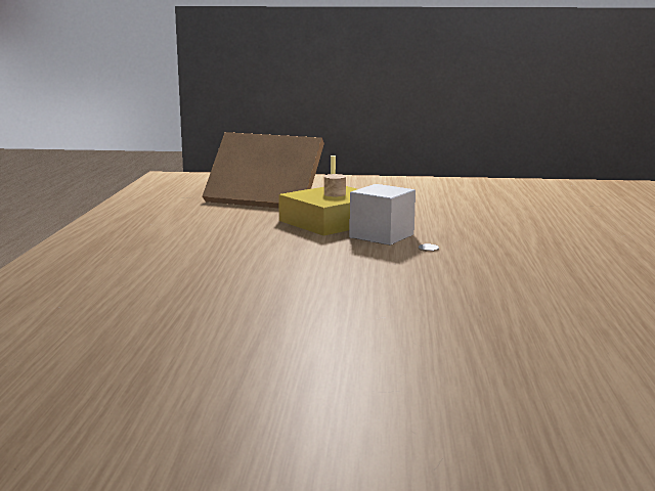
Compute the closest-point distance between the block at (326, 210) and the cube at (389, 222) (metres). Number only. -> 0.010
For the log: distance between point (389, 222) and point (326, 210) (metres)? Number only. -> 0.075
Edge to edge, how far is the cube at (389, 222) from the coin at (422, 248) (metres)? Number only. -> 0.027
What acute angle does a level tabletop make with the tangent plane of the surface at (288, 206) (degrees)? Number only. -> 90
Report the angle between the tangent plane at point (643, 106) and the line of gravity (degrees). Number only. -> 0
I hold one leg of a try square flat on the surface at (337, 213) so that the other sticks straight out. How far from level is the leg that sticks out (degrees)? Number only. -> 0
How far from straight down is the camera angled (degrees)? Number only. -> 73
